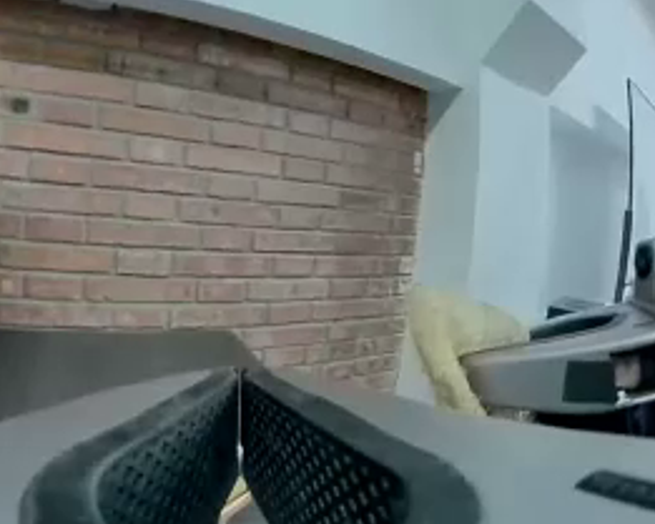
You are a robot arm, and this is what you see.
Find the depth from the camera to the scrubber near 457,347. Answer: 19.5 cm
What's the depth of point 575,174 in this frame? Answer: 157.8 cm
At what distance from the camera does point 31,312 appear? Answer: 61.0 cm
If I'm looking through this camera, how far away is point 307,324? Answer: 99.5 cm
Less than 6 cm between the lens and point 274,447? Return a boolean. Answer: false
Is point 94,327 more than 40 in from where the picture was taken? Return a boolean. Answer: false
